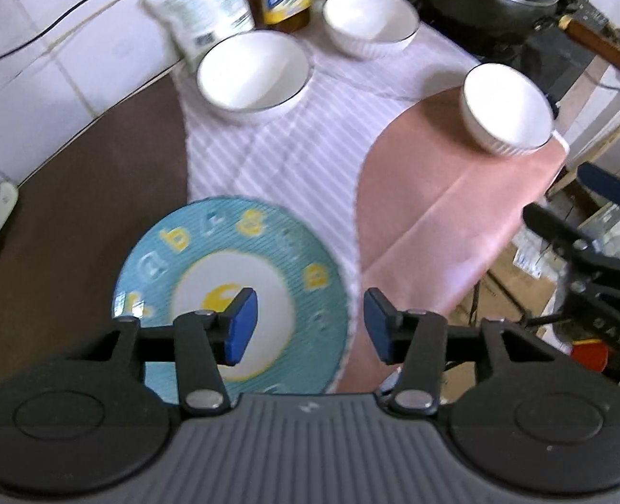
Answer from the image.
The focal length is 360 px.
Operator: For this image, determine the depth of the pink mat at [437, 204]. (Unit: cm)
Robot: 32.8cm
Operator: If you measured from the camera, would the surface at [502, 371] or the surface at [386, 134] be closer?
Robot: the surface at [502, 371]
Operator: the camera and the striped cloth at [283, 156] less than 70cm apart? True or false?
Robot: true
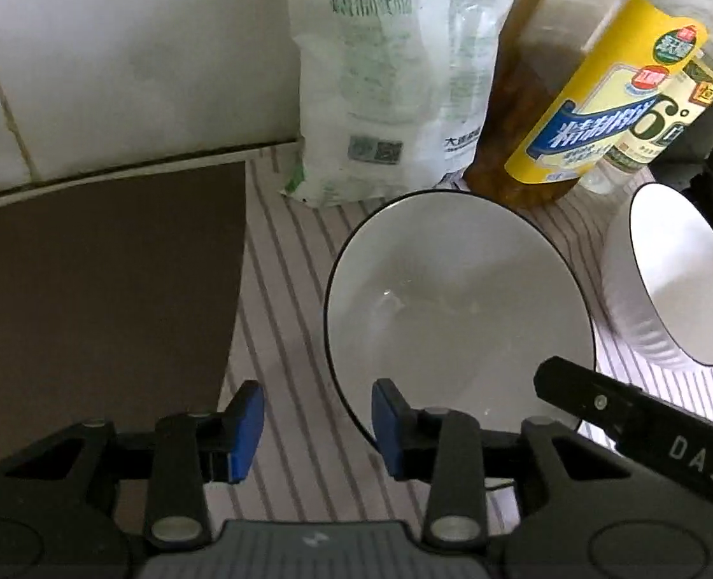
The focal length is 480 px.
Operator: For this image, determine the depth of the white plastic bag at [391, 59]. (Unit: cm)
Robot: 15.8cm
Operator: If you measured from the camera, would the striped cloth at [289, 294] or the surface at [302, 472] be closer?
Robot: the surface at [302, 472]
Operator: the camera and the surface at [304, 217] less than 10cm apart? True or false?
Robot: false
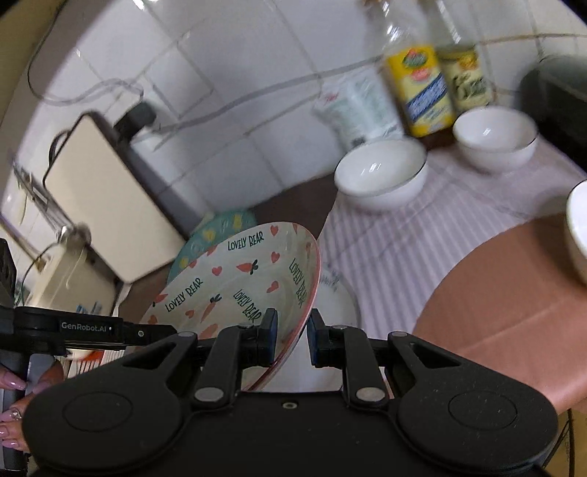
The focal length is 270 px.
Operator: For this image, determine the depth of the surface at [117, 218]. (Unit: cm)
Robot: 43.8cm
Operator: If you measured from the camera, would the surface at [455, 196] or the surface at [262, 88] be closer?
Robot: the surface at [455, 196]
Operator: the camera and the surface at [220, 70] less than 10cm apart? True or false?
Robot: false
